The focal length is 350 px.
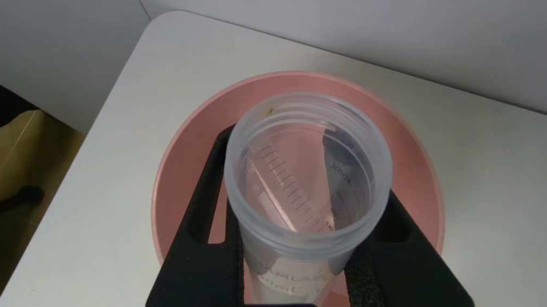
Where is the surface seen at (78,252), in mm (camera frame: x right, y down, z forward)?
(-147, 75, 254)

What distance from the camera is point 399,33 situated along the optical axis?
24.4cm

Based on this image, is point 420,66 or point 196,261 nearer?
point 196,261

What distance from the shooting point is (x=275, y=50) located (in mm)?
290

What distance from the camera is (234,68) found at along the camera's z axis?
0.287 metres

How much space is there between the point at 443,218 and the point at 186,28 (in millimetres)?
246

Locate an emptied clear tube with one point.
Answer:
(309, 189)

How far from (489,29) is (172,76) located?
9.01 inches

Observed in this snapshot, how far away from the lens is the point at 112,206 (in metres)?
0.263

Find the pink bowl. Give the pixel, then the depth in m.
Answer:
(401, 135), 0.193 m

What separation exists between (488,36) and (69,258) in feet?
1.072

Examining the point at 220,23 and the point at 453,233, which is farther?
the point at 220,23

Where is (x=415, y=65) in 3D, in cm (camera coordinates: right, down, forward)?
(10.9, -6.8, 27.2)

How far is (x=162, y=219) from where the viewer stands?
0.184m

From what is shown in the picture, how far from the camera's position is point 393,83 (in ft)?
0.919

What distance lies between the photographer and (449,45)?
0.788 ft

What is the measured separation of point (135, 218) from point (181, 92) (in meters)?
0.107

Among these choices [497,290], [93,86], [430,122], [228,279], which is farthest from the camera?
[93,86]

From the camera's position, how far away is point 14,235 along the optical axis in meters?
1.071
